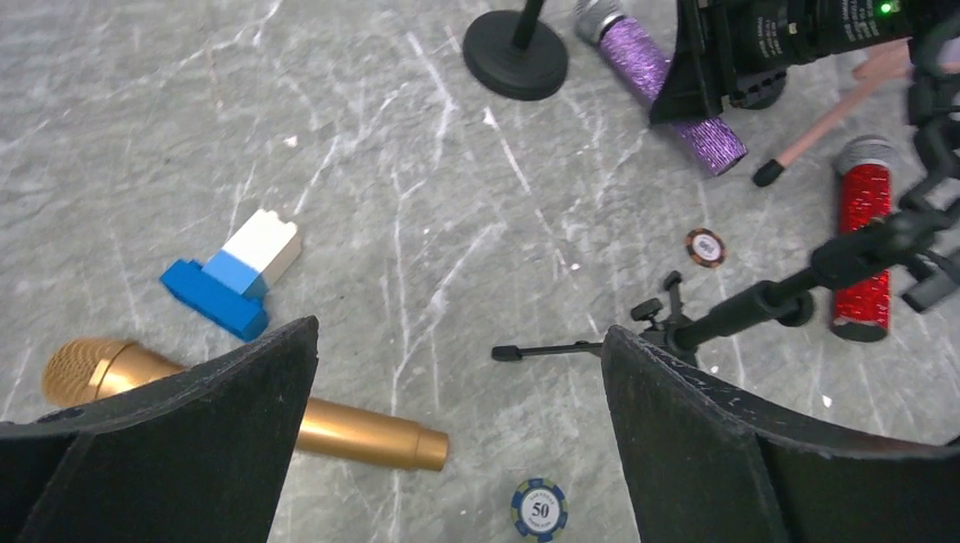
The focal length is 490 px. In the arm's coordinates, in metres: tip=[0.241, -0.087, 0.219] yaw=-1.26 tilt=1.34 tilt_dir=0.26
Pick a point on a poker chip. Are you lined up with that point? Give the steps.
Poker chip: at (538, 503)
Where the gripper would land, going straight down: (409, 424)
Offset right in the image ≈ 0.092 m
Offset up in the image ≈ -0.045 m
Image right, in the arm's axes = (cos(yaw), sin(yaw)) = (cos(-1.26), sin(-1.26)) = (0.306, -0.952)
Image up, in the arm's axes = (-sin(yaw), cos(yaw)) = (0.952, 0.306)
Move = offset right · image right + offset up · image up = 0.092 · (0.306, -0.952) + (-0.045) · (0.952, 0.306) = (-0.015, -0.101) m
Goal = tip + move = (0.241, -0.087) + (-0.015, -0.101) = (0.226, -0.188) m
Length of the move = √((-0.015)² + (-0.101)²) = 0.102 m
Lined up (within 0.02 m)? 0.102 ≥ 0.02, so no
